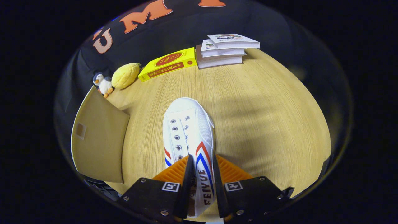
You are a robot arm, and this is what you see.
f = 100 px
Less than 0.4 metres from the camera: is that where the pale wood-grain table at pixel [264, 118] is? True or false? true
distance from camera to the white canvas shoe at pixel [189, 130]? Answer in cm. around 14.9 centimetres
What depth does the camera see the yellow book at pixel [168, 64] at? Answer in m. around 0.338 metres
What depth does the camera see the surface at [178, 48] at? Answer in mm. around 517 millimetres
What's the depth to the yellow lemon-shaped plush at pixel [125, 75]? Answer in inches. around 13.8 inches
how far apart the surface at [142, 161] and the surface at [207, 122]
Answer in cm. around 17.5 centimetres
